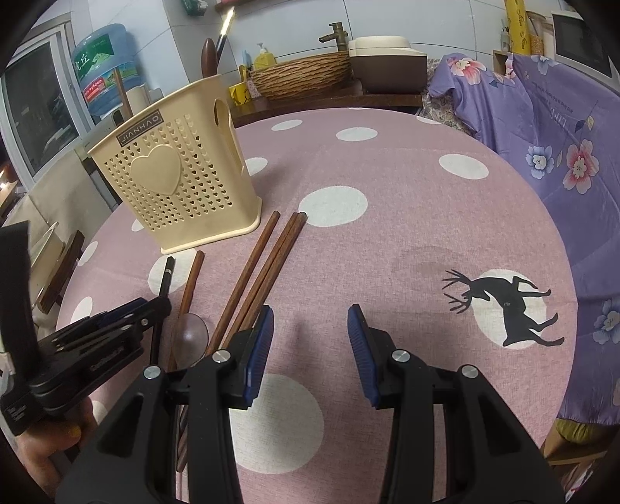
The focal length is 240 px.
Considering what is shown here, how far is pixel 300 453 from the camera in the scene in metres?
0.10

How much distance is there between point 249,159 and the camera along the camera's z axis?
14.80 inches

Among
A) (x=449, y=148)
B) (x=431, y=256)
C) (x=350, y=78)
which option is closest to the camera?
(x=431, y=256)

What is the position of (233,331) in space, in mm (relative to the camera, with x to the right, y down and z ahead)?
(-56, 59, 160)

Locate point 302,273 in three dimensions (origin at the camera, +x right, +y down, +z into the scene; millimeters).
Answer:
(-6, 18, 188)

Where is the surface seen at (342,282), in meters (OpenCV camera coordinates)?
(0.024, 0.024, 0.175)

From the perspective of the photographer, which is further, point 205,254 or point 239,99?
point 239,99

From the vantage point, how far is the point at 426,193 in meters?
0.22

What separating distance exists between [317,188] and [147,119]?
0.19 meters

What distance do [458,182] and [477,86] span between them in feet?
1.70

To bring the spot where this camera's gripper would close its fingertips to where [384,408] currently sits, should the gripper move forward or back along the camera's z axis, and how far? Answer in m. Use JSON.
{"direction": "back", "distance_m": 0.064}

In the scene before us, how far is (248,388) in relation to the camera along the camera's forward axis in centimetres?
6.7

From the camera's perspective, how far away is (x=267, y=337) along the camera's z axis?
0.342 feet

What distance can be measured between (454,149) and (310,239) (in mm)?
264

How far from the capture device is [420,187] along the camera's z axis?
0.23 meters

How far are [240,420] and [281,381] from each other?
0.04 meters

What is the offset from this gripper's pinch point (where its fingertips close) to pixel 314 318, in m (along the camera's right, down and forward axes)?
(0.002, 0.010, 0.030)

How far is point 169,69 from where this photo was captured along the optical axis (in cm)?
60.7

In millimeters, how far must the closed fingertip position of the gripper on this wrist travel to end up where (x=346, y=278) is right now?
56

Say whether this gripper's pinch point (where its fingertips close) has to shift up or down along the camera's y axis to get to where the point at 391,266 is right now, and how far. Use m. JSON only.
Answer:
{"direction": "up", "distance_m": 0.024}

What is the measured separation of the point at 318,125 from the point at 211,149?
32.7 cm

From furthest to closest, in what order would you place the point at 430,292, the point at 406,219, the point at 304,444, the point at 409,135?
the point at 409,135 > the point at 406,219 > the point at 430,292 > the point at 304,444

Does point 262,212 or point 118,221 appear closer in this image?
point 262,212

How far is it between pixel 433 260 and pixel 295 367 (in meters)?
0.13

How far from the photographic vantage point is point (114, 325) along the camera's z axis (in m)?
0.11

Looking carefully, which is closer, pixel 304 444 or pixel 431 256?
pixel 304 444

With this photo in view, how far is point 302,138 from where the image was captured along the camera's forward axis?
0.40 metres
